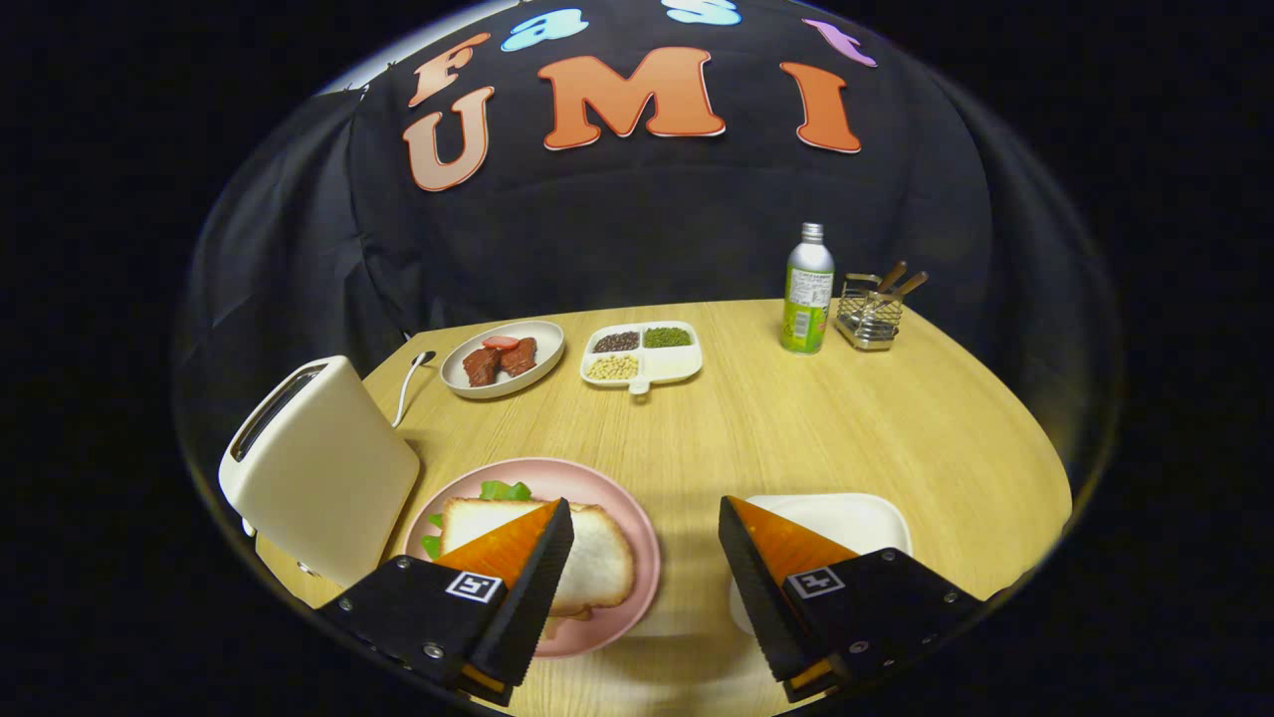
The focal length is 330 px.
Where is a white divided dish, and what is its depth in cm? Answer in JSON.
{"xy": [642, 354], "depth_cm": 45.7}
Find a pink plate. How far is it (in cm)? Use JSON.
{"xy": [638, 528], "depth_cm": 21.2}
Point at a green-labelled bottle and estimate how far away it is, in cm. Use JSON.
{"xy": [808, 289], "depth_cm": 37.1}
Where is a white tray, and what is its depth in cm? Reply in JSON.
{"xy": [856, 518], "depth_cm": 19.0}
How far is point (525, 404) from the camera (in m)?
0.396
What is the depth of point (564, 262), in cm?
69.4
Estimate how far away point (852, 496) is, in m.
0.207
